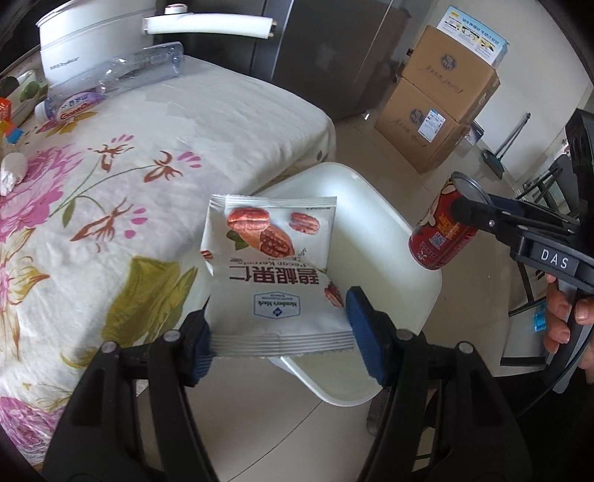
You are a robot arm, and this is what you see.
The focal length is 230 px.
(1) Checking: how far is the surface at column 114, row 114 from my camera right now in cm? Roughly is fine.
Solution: 19 cm
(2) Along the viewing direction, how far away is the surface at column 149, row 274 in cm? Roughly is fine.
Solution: 12 cm
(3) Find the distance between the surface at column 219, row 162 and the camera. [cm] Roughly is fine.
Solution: 17 cm
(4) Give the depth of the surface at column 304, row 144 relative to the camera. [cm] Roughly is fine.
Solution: 23 cm
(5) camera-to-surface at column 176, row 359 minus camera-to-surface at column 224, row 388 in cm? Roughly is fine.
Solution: -27 cm
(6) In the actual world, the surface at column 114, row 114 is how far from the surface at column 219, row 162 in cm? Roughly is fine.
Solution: 17 cm
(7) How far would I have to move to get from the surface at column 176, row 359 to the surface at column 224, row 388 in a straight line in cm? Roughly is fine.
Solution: 37 cm
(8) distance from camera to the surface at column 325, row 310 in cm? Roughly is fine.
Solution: 10 cm
